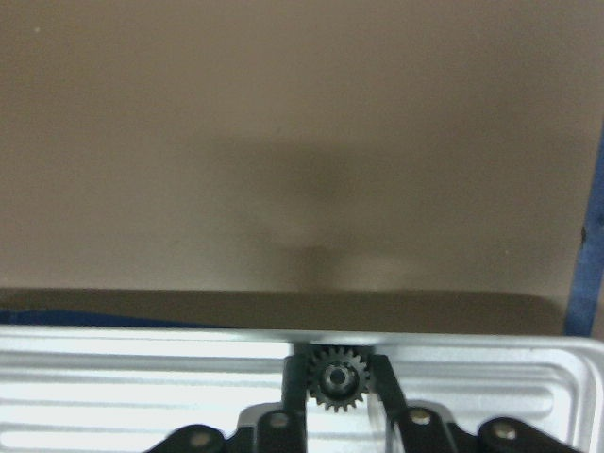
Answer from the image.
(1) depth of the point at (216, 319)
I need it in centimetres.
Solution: 16.1 centimetres
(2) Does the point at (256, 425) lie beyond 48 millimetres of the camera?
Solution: Yep
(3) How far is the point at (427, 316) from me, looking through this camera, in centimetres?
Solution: 15.8 centimetres
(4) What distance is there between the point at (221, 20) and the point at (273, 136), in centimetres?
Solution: 4.1 centimetres
